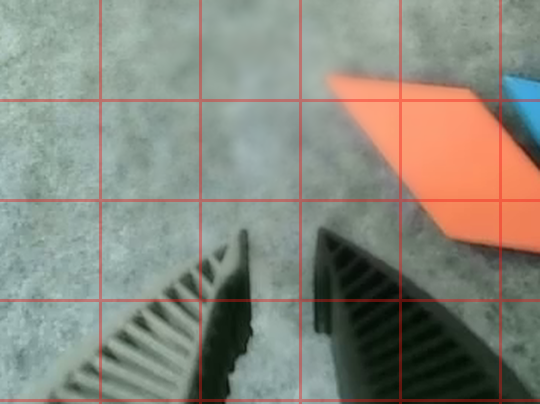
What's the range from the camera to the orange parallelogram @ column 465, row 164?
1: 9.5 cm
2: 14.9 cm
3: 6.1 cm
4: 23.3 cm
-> 2
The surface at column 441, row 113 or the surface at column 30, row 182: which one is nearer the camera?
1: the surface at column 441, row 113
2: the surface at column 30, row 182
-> 1
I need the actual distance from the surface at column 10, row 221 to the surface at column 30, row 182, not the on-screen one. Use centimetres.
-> 1.1 cm.
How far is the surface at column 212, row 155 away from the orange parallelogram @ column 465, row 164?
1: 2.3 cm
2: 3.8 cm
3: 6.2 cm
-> 3
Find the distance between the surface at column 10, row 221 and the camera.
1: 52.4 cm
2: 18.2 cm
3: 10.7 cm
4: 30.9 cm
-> 2
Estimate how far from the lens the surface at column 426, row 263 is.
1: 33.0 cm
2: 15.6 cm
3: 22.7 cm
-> 2
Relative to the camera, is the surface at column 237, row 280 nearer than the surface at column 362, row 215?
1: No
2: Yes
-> 2
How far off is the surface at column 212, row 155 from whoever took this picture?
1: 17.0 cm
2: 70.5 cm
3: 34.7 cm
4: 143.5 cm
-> 1
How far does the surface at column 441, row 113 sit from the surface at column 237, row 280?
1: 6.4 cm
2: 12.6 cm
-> 1
